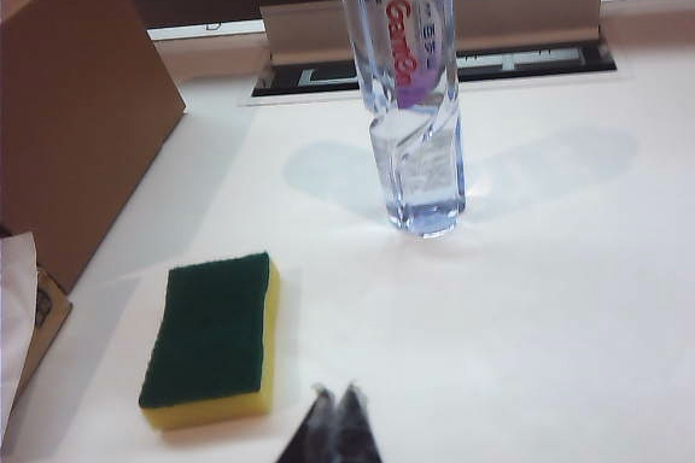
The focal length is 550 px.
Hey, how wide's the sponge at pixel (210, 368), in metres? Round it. 0.07 m
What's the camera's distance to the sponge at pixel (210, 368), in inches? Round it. 13 in
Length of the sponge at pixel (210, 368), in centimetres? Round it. 10 cm
